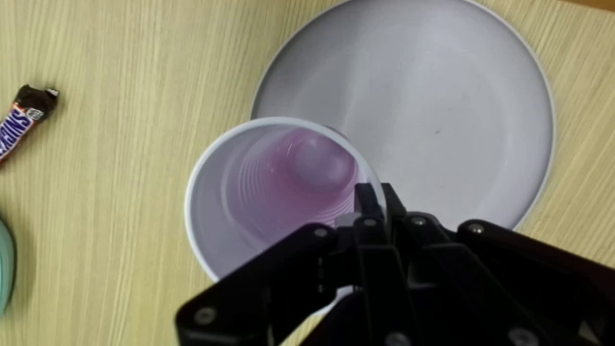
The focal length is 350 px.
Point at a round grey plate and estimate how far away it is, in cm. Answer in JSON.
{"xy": [432, 110], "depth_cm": 31.2}
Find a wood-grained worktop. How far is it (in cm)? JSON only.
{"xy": [144, 144], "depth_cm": 35.9}
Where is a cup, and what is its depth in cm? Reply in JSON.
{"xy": [269, 192], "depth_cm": 22.9}
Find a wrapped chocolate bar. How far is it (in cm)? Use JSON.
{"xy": [21, 120], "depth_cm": 35.4}
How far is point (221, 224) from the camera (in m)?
0.186
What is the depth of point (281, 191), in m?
0.239
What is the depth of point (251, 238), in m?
0.199
